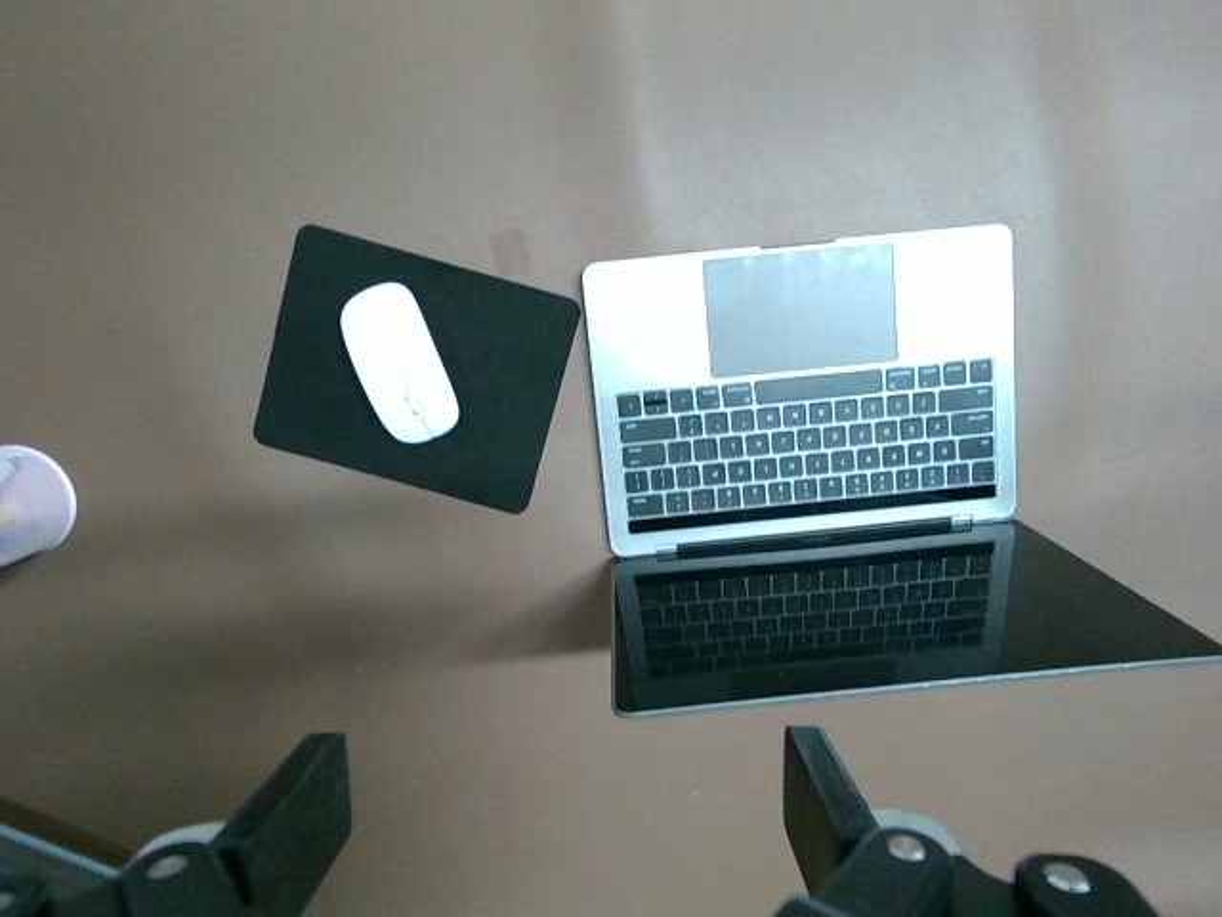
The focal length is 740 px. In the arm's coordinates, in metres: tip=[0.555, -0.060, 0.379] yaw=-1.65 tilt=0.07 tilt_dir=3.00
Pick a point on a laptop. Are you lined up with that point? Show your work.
Laptop: pixel (799, 396)
Going straight down, the gripper lands at: (605, 471)
Gap right in the picture ≈ 0.140 m
Gap up in the picture ≈ 0.051 m
Picture right, in the arm's axes = (cos(yaw), sin(yaw)) = (cos(-1.65), sin(-1.65)) = (-0.079, -0.997)
Picture up, in the arm's axes = (-sin(yaw), cos(yaw)) = (0.997, -0.079)
Move = gap right × picture right + gap up × picture up = 0.140 × (-0.079, -0.997) + 0.051 × (0.997, -0.079) = (0.040, -0.144) m
Target = tip + move = (0.555, -0.060) + (0.040, -0.144) = (0.595, -0.204) m
Distance to move = √(0.040² + (-0.144)²) = 0.149 m
Lined up (within 0.02 m)? 0.149 ≥ 0.02, so no
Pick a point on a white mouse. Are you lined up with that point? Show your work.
White mouse: pixel (392, 352)
Going straight down, the gripper lands at: (605, 471)
Gap right in the picture ≈ -0.143 m
Gap up in the picture ≈ 0.089 m
Picture right, in the arm's axes = (cos(yaw), sin(yaw)) = (cos(-1.65), sin(-1.65)) = (-0.079, -0.997)
Picture up, in the arm's axes = (-sin(yaw), cos(yaw)) = (0.997, -0.079)
Move = gap right × picture right + gap up × picture up = -0.143 × (-0.079, -0.997) + 0.089 × (0.997, -0.079) = (0.100, 0.136) m
Target = tip + move = (0.555, -0.060) + (0.100, 0.136) = (0.655, 0.076) m
Distance to move = √(0.100² + 0.136²) = 0.169 m
Lined up (within 0.02 m)? 0.169 ≥ 0.02, so no
